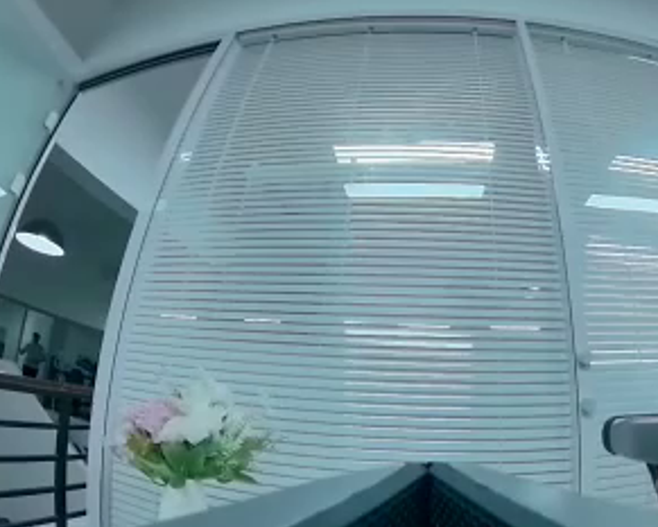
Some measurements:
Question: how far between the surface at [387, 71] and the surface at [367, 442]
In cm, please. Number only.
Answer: 109.0

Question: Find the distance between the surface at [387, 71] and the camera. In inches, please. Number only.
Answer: 41.8

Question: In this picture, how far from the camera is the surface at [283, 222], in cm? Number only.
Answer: 89.7

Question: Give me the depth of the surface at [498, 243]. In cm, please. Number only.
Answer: 72.0

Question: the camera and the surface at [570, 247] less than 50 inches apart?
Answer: Yep.

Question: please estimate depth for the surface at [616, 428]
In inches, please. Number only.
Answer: 5.3

